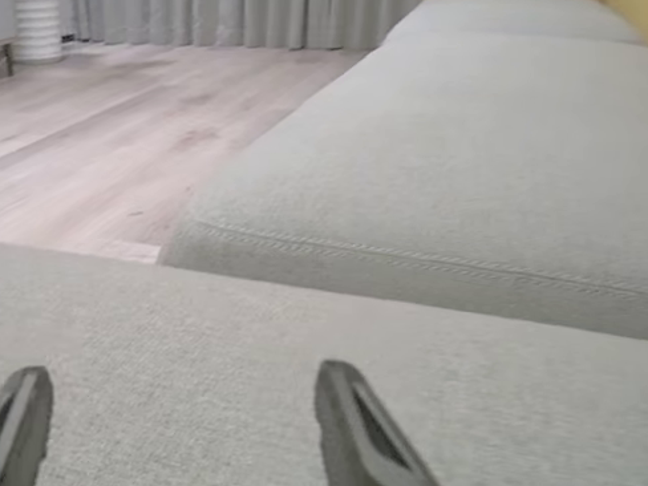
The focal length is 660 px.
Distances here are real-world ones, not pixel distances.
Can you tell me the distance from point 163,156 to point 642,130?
1.313 meters

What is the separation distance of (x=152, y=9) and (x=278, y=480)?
3835 mm

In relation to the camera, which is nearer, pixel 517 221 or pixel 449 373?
pixel 449 373

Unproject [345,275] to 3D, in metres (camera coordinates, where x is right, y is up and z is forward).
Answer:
(0.015, -0.025, 0.513)

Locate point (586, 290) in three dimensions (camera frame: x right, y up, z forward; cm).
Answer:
(17.3, -3.4, 48.9)

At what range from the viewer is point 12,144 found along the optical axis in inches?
74.79

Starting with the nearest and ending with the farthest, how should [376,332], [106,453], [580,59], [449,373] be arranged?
[106,453], [449,373], [376,332], [580,59]

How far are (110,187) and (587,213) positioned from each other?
4.143ft

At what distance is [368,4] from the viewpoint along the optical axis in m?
3.489

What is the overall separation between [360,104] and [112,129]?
1.460 metres

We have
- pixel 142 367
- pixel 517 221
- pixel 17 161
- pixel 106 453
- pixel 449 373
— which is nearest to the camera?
pixel 106 453

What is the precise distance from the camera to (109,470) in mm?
200

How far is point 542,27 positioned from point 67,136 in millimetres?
1296

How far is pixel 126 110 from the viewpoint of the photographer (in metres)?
2.275

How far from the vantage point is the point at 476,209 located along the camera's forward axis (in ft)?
1.778

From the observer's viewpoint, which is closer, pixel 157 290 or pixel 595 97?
pixel 157 290

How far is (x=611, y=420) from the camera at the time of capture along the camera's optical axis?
26.5 cm

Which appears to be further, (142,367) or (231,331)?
(231,331)

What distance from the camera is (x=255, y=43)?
3630 mm

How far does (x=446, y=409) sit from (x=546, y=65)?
0.902 meters

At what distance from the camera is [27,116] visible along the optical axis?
221.1 centimetres

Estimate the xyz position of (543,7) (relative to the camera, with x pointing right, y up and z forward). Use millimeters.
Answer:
(552, 604, 1958)

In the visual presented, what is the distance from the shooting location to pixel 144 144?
1.938 metres
